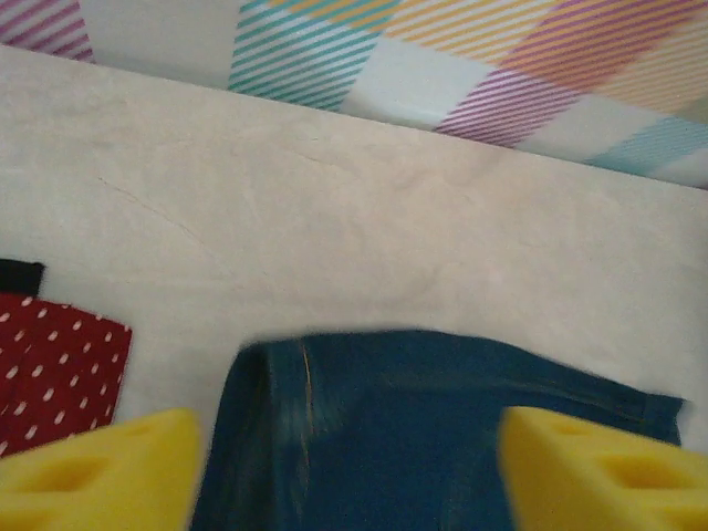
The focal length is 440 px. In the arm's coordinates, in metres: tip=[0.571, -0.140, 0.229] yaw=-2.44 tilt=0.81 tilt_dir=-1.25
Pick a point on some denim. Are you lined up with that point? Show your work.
Denim: pixel (347, 431)
Going straight down, the gripper lands at: (235, 407)
Error right in the picture ≈ 0.072 m
Error up in the picture ≈ -0.016 m
Picture right, in the arm's axes = (cos(yaw), sin(yaw)) = (cos(-2.44), sin(-2.44)) = (-0.764, -0.645)
Picture up, in the arm's axes = (-sin(yaw), cos(yaw)) = (0.645, -0.764)
Move = error right · picture right + error up · picture up = 0.072 · (-0.764, -0.645) + (-0.016) · (0.645, -0.764) = (-0.065, -0.034) m
Target = tip + move = (0.571, -0.140) + (-0.065, -0.034) = (0.506, -0.174) m
Length of the move = √((-0.065)² + (-0.034)²) = 0.073 m
Lined up (within 0.02 m)? 0.073 ≥ 0.02, so no
